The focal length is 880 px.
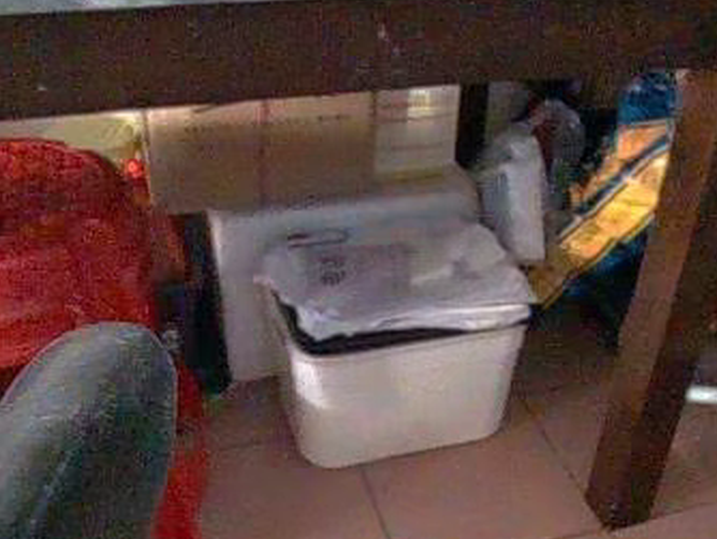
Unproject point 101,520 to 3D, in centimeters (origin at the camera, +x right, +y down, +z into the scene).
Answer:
(-2.3, 2.3, 7.8)

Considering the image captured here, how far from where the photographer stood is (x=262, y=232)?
1.20 m

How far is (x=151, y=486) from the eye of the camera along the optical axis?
93 millimetres

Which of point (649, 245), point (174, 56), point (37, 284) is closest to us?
point (174, 56)

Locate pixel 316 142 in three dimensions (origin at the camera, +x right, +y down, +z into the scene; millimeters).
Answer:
(-55, -170, 1202)

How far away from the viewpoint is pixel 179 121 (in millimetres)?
1136

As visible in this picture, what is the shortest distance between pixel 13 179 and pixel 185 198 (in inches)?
12.18

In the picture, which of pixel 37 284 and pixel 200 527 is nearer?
pixel 37 284

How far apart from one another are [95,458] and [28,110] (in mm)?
590

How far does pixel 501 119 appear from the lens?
139.2 centimetres

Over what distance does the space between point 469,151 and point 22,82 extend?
868 millimetres

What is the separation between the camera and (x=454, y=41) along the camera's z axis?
0.68 metres

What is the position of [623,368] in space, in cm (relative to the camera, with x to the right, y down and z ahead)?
(31.3, 11.7, 101.0)

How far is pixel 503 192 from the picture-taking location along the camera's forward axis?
1.23m

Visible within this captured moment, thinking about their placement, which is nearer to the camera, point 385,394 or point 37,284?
point 37,284

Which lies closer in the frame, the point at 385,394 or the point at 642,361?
the point at 642,361

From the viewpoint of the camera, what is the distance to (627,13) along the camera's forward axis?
0.69 meters

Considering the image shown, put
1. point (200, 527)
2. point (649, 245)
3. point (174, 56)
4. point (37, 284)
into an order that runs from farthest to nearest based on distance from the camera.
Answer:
point (200, 527) → point (649, 245) → point (37, 284) → point (174, 56)

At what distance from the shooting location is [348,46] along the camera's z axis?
2.163ft

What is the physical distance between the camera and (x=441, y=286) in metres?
1.11

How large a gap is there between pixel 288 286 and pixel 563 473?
463 millimetres

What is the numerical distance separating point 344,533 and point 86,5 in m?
0.74
